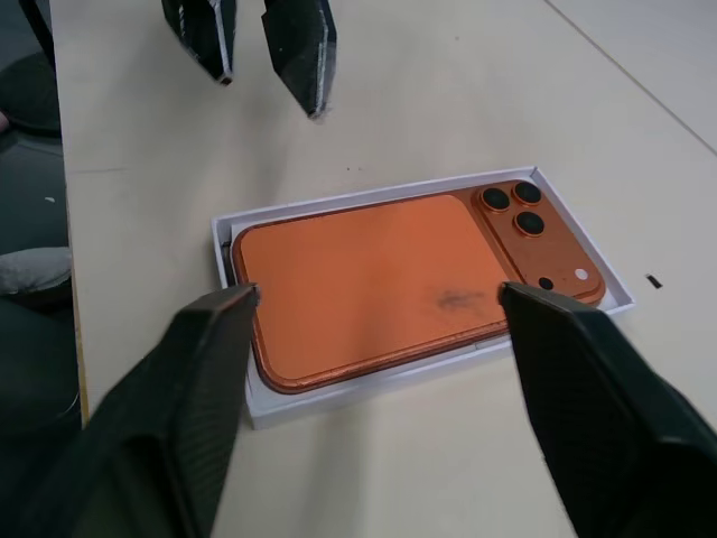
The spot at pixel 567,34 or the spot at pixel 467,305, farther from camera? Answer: spot at pixel 567,34
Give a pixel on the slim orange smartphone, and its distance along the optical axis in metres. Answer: 381,280, 0.202 m
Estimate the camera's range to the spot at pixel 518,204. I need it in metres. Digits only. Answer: 0.245
